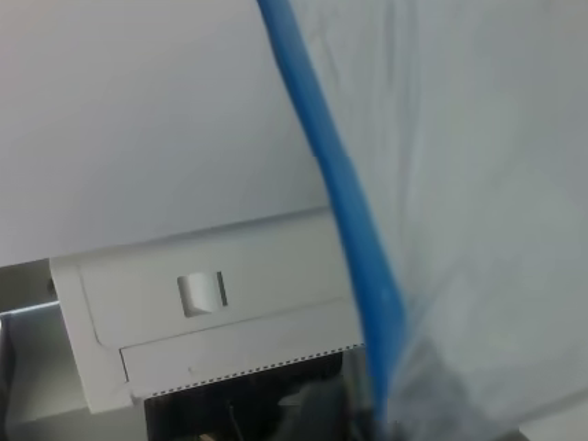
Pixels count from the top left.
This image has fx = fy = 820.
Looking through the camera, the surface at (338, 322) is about 128.8 cm away.
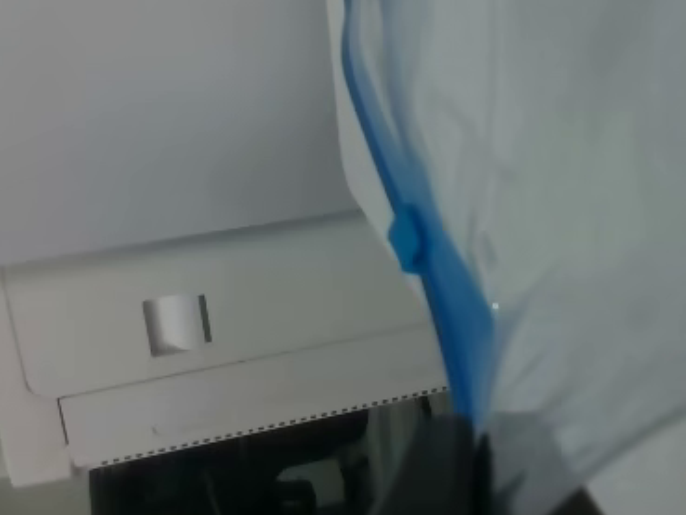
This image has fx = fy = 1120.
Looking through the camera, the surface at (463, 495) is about 9.7 cm away.
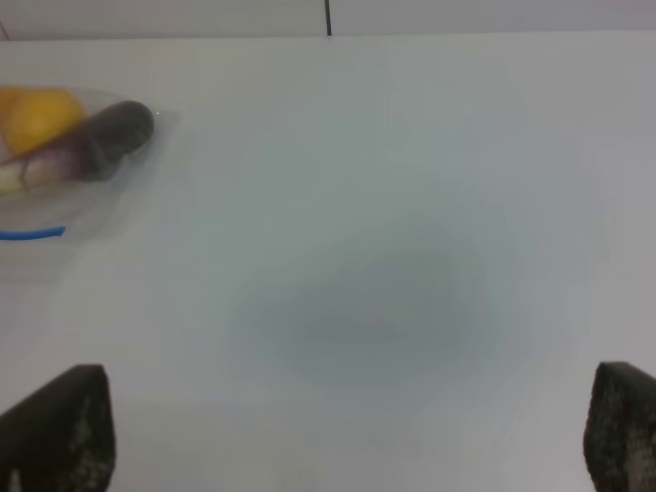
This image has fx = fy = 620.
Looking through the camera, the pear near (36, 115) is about 52.6 cm away.
